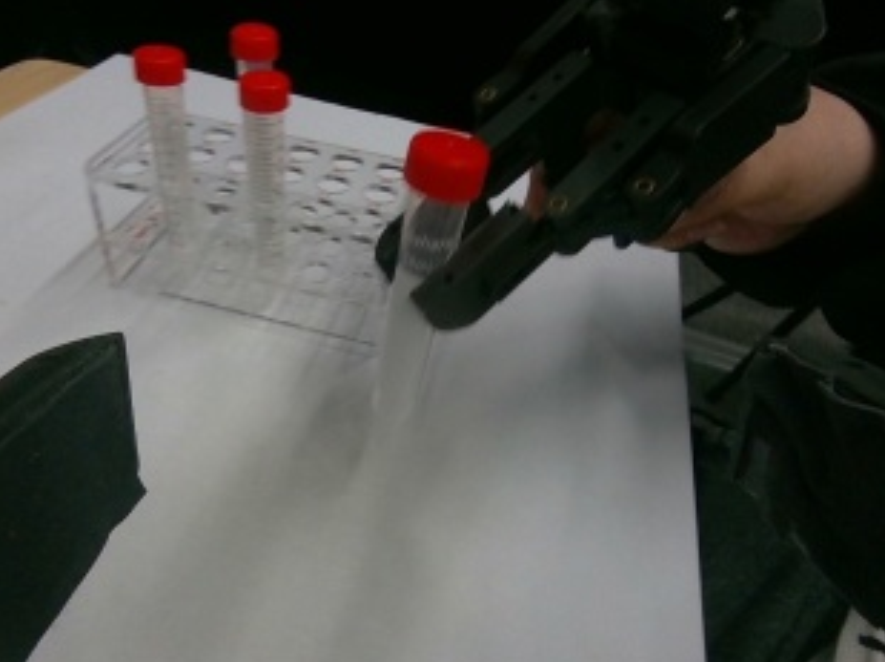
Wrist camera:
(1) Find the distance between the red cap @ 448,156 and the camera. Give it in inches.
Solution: Around 6.1 inches
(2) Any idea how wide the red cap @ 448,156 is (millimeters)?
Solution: Around 20 millimeters
